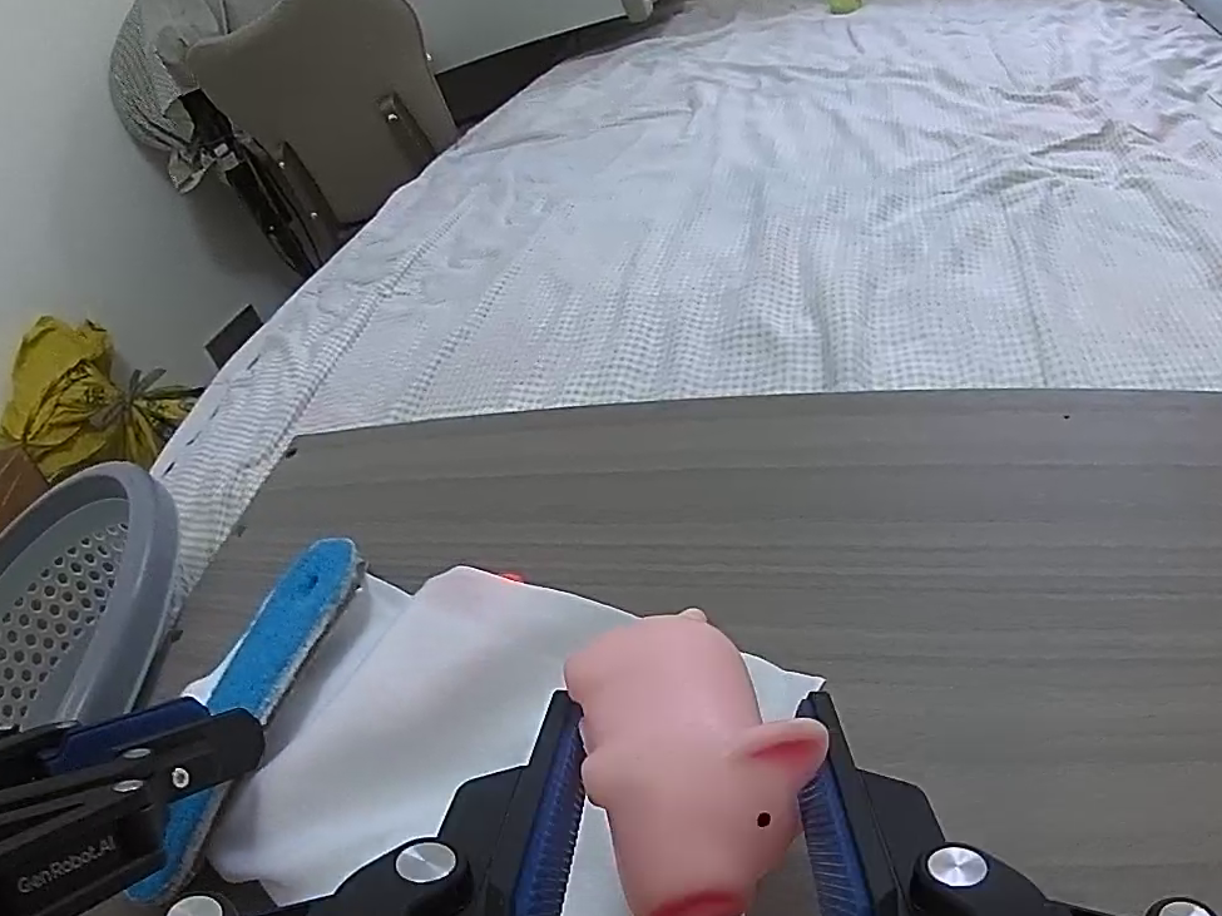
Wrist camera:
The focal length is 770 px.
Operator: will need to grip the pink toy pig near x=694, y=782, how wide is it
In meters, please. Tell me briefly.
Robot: Close to 0.032 m.
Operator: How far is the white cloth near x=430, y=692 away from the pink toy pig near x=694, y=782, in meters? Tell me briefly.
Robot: Estimated: 0.117 m.
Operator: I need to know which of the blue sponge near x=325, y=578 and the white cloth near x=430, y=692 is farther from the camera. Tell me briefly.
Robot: The blue sponge is farther.
